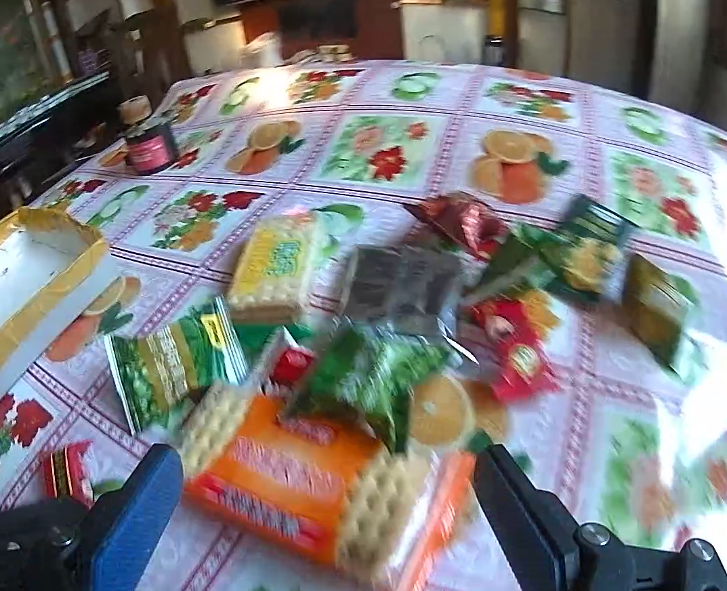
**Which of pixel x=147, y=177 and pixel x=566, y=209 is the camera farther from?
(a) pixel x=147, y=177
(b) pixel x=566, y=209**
a

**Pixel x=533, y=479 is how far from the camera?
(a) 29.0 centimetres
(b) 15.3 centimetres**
b

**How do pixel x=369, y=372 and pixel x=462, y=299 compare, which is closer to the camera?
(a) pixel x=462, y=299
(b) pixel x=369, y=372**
b

